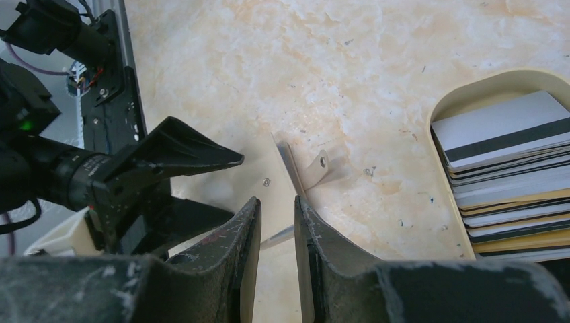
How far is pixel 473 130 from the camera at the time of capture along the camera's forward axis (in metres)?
0.23

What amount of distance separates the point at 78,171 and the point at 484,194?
1.099 feet

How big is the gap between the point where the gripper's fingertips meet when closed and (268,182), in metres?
0.16

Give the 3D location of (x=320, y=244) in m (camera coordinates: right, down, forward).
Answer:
(0.011, 0.024, 0.086)

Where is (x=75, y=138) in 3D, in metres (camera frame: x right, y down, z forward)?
(-0.364, -0.043, 0.499)

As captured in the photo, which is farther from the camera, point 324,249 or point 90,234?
point 90,234

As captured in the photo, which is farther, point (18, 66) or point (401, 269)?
point (18, 66)

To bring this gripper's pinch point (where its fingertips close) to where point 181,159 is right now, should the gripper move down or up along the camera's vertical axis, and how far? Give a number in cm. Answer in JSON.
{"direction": "up", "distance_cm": 2.4}

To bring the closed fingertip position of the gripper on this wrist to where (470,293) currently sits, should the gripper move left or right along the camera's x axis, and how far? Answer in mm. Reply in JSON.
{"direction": "right", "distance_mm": 24}

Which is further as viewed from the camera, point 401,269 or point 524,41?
point 524,41

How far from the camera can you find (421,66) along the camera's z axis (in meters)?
0.29

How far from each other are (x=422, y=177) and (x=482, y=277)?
260 mm

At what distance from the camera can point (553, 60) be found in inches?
9.86

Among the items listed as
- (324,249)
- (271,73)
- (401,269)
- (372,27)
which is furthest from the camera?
(271,73)

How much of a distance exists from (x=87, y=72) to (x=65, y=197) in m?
0.39

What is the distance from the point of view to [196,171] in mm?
256

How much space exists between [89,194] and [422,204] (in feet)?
0.89

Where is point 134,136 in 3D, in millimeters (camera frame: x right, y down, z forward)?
(-232, -41, 444)

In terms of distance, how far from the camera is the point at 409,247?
26.1 cm

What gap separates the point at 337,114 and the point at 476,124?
13.2 cm

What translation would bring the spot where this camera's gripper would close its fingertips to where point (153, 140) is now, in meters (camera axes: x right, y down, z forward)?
(-0.111, -0.040, 0.103)

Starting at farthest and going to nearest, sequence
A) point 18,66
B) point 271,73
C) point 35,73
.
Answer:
1. point 35,73
2. point 271,73
3. point 18,66

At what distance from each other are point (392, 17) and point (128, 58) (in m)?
0.43

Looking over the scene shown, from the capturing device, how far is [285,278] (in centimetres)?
29.9

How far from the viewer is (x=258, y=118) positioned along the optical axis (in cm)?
36.0

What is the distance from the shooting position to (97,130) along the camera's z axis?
47.8cm

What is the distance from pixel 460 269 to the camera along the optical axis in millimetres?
33
